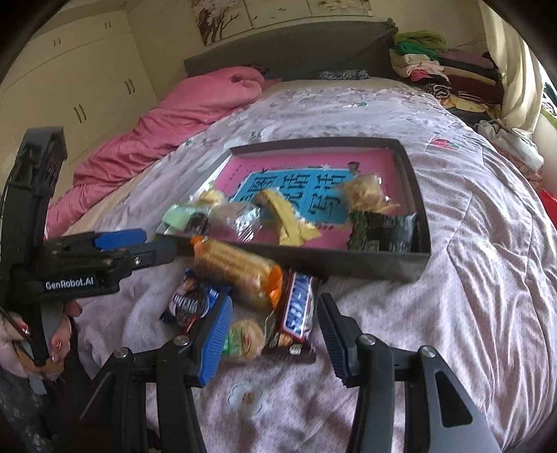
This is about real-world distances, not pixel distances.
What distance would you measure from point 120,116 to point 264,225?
2.720 metres

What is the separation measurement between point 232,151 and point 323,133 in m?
0.199

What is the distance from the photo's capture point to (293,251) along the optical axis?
0.174 m

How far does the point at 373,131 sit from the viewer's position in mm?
382

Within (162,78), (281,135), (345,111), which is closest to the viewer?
(281,135)

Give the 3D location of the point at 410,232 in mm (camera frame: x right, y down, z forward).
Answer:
(111, -9, 151)

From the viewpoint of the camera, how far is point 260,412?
12.1 cm

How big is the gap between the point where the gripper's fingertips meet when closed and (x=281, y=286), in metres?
0.044

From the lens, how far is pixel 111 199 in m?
0.530

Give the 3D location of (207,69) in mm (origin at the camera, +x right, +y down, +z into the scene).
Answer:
(-729, -1830, 1613)

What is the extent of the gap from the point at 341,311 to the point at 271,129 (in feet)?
1.533

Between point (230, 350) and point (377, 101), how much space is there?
0.811 meters

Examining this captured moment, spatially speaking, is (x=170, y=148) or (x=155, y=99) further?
(x=155, y=99)

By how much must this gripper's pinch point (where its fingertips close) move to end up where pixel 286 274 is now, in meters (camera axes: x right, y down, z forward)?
(0.008, -0.010, 0.055)

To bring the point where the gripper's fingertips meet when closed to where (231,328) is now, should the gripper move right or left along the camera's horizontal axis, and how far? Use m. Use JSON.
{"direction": "left", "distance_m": 0.036}

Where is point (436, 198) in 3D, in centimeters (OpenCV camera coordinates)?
(20.5, -5.8, 21.2)

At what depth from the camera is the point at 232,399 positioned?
0.133m

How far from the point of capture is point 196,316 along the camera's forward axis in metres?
0.163

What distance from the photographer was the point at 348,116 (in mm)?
487

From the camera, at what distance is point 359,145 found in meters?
0.293

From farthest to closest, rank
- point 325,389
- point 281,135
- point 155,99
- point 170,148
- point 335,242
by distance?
point 155,99, point 170,148, point 281,135, point 335,242, point 325,389

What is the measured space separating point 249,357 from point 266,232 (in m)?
0.122

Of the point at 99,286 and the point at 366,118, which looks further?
the point at 366,118

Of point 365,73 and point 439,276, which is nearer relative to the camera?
point 439,276

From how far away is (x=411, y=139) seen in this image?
1.078ft

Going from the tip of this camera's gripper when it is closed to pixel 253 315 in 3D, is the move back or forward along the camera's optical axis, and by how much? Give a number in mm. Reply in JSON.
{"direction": "forward", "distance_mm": 43}

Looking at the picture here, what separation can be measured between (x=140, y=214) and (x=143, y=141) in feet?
1.373
